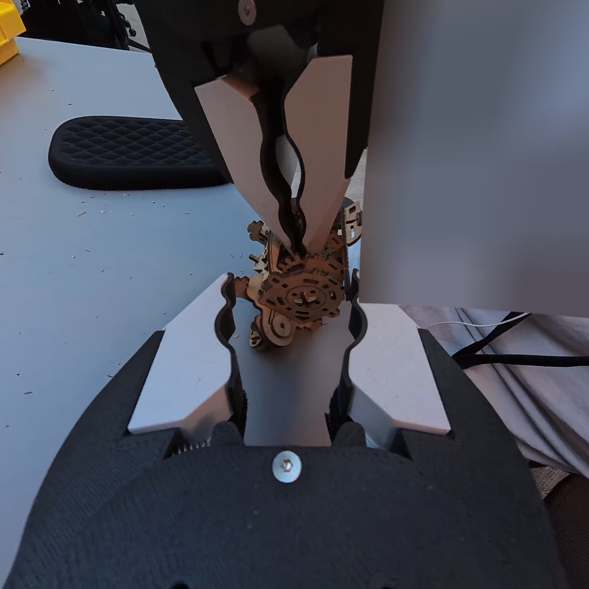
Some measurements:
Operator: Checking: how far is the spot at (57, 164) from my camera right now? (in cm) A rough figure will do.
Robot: ~23 centimeters
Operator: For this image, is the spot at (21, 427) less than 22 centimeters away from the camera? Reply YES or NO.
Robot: YES
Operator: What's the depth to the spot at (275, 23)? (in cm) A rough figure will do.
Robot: ~8 centimeters
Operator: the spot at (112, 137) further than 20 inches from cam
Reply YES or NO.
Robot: NO
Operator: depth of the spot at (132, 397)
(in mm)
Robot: ~68 millimeters
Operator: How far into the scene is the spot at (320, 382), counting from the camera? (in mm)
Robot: ~173 millimeters
